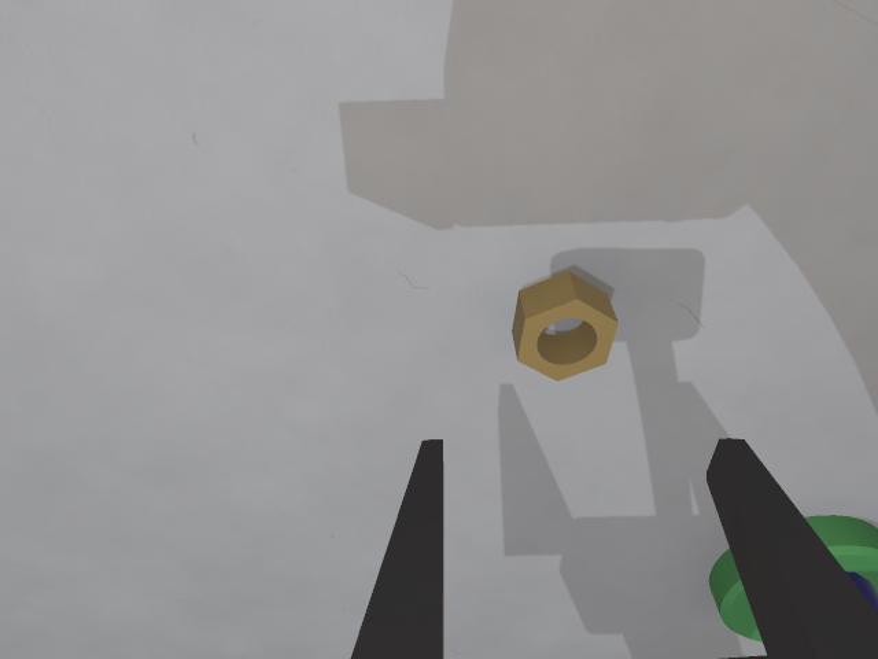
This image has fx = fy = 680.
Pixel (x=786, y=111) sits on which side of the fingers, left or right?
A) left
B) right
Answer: B
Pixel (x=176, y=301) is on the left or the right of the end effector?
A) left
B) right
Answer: A
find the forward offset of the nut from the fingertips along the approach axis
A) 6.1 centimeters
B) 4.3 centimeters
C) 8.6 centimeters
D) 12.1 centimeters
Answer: C
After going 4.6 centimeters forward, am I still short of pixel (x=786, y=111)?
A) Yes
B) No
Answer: A
